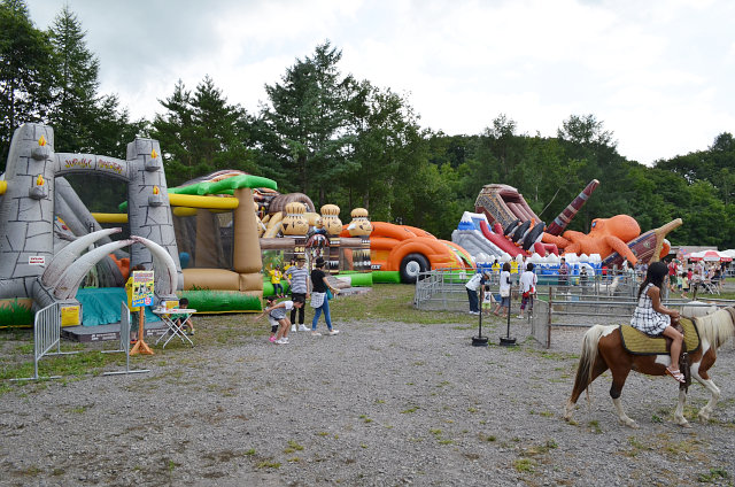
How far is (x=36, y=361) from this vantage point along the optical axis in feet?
23.9

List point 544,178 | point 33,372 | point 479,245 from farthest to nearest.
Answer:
point 544,178
point 479,245
point 33,372

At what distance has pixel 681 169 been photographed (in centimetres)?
6138

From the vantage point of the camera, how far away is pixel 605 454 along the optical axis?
487 centimetres

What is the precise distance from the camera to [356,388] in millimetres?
7004

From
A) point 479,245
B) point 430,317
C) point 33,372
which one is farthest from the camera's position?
point 479,245

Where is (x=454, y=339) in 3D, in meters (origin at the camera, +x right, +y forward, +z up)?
(1.64, 10.66, -1.82)

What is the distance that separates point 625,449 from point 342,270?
16236 millimetres

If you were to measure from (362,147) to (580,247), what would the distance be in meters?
16.2

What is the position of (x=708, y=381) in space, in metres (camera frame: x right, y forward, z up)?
(3.49, 5.77, -1.42)

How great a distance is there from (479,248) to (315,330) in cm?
1523

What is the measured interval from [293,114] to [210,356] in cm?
2742

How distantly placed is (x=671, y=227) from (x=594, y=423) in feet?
71.8

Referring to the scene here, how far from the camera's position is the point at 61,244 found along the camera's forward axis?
502 inches

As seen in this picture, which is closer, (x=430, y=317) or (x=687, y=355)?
(x=687, y=355)

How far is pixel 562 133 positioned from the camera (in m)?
49.6

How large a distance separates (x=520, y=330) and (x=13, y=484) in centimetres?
976

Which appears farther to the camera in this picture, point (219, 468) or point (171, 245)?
point (171, 245)

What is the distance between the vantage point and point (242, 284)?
1433 cm

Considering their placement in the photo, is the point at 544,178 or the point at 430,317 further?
the point at 544,178

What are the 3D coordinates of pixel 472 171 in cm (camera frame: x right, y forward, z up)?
(821, 4397, 561)

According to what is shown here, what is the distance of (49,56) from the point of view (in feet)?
93.0

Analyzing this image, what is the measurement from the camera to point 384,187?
38125mm
